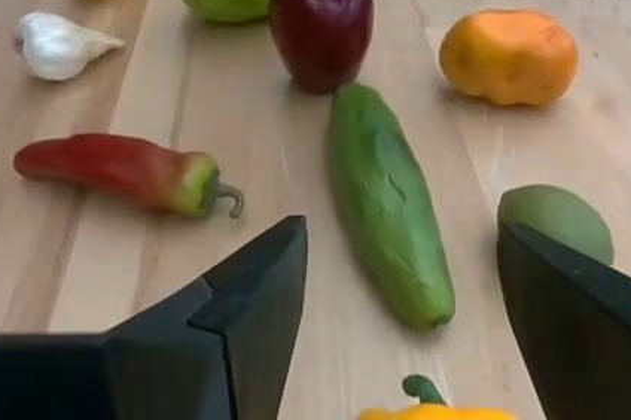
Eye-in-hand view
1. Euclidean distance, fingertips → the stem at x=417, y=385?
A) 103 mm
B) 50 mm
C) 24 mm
A
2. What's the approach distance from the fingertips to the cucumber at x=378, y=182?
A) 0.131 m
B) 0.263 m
A
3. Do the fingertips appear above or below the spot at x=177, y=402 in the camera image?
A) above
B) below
A
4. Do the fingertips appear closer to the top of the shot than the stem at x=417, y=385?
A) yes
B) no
A
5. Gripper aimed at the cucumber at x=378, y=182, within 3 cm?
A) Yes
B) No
B
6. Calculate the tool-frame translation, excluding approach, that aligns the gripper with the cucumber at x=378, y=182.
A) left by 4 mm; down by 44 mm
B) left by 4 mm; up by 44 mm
A
